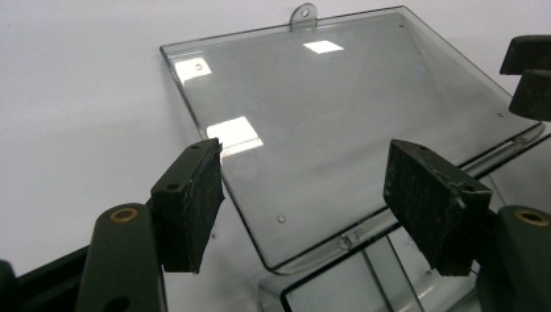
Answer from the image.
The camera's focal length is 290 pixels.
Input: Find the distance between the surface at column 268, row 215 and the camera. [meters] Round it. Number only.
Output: 0.14
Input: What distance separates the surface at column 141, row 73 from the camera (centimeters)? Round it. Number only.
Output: 15
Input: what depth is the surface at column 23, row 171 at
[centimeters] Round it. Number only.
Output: 12
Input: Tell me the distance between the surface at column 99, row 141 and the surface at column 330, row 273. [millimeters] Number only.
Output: 127
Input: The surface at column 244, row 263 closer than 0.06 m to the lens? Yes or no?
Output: no
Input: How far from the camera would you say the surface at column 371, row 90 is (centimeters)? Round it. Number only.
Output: 19
